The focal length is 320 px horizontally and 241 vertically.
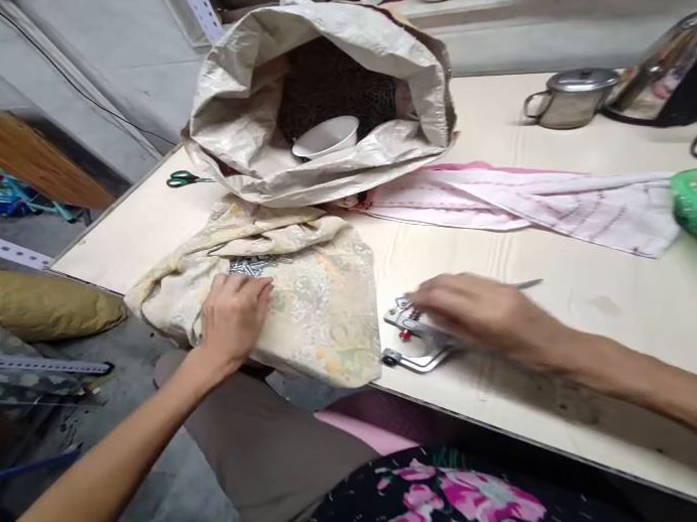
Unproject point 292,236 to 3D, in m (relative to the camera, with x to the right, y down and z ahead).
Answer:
(-0.082, -0.047, 0.442)

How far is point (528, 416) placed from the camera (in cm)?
36.2

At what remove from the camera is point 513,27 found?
57.9 centimetres

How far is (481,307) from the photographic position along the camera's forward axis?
27.3 centimetres

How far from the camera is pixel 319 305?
0.429 meters

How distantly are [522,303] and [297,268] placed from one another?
27.0 centimetres

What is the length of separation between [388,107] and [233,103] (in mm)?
290

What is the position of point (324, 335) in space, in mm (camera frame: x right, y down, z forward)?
(-34, 118, 409)

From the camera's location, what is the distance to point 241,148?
408 mm

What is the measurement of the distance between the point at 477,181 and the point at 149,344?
1352 millimetres

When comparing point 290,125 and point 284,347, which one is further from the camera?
point 290,125

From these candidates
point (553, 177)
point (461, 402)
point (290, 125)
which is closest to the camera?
point (461, 402)

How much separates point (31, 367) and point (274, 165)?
1124mm

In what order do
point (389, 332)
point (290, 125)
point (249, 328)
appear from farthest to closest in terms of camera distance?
point (290, 125)
point (389, 332)
point (249, 328)

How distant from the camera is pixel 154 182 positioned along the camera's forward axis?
60.0 cm

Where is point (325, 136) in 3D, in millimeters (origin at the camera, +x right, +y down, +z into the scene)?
(-37, -260, 469)

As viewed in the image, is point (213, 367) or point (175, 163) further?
point (175, 163)

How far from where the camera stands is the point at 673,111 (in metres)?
0.511

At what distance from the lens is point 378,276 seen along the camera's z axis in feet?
1.470

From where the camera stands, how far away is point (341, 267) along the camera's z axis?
0.447 metres

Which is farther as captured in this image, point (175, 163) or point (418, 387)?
point (175, 163)

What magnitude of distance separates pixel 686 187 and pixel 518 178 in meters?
0.153

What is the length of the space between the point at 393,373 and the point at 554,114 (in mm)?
565
